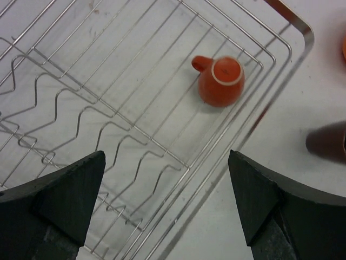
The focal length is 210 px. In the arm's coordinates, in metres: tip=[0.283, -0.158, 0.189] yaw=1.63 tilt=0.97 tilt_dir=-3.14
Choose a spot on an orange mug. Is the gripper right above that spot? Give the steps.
Orange mug: at (220, 82)
Spot straight below the gripper: (160, 162)
Gap right in the image ≈ 0.070 m
Gap up in the image ≈ 0.097 m
Image right, in the arm's axes = (cos(yaw), sin(yaw)) = (cos(1.63), sin(1.63)) = (-0.059, 0.998)
Image up, in the arm's axes = (-sin(yaw), cos(yaw)) = (-0.998, -0.059)
Move = gap right × image right + gap up × image up = 0.070 × (-0.059, 0.998) + 0.097 × (-0.998, -0.059) = (-0.101, 0.064) m
New position = tip + move = (0.283, -0.158) + (-0.101, 0.064) = (0.182, -0.094) m
Distance to move = √((-0.101)² + 0.064²) = 0.120 m
Lined up (within 0.02 m)? 0.120 ≥ 0.02, so no
